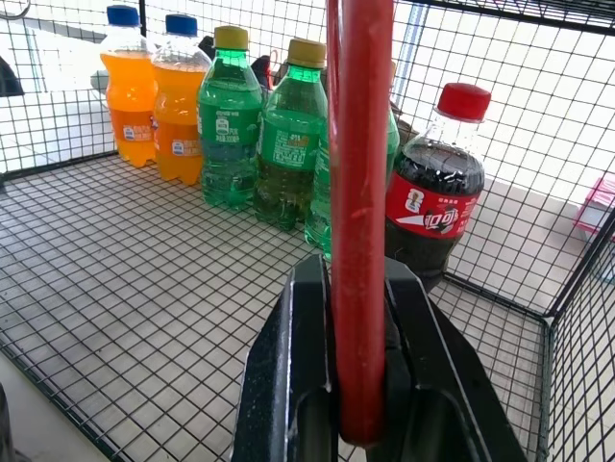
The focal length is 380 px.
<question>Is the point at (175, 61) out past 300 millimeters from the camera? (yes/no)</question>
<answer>Yes.</answer>
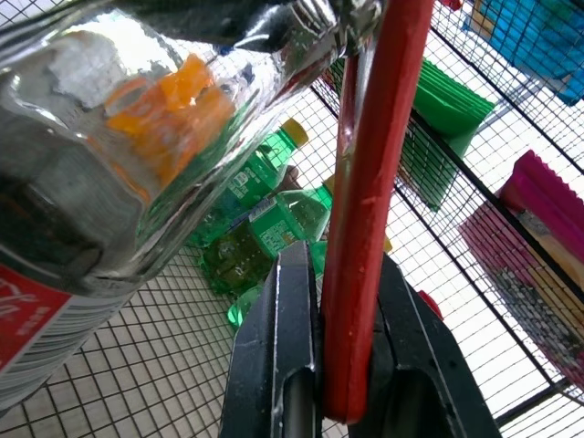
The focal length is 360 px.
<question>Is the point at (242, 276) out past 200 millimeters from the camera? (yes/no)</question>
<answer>Yes.</answer>
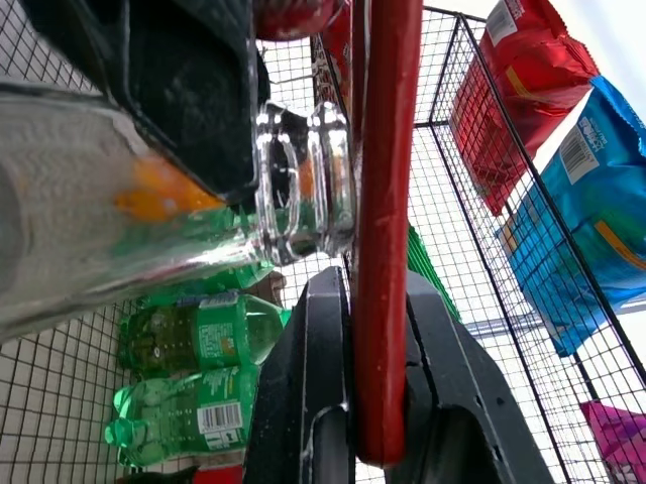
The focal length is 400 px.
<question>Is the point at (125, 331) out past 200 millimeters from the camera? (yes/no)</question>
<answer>Yes.</answer>
